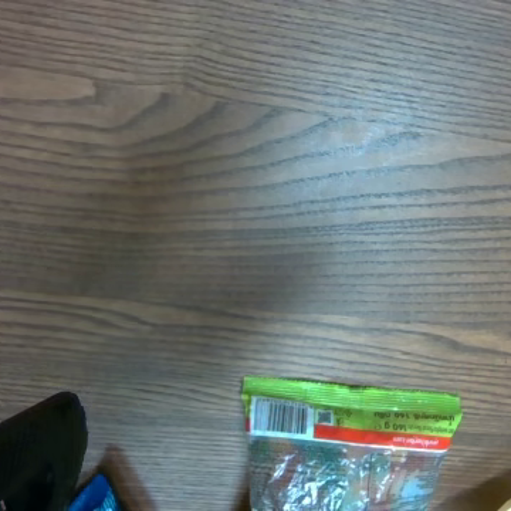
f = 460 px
Q1. What distance lies between the QR code at (324, 413) and the tips of the gripper? (in cm) Format: JSON
A1. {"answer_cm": 19.6}

Q2. Looking at the wrist feed, should the fingers be moved up or down to point at the packet at (349, 442)? Format: JSON
A2. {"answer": "down"}

Q3. you're the gripper. is the barcode at (280, 418) less than 30 cm from your fingertips? Format: JSON
A3. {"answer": true}

Q4. how far away is the packet at (349, 442) from the camera in this shot
(in cm) Format: JSON
A4. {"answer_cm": 27.3}

Q5. Lateral offset direction of the packet at (349, 442) relative to the TCP: left or right? Format: JSON
A5. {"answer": "right"}

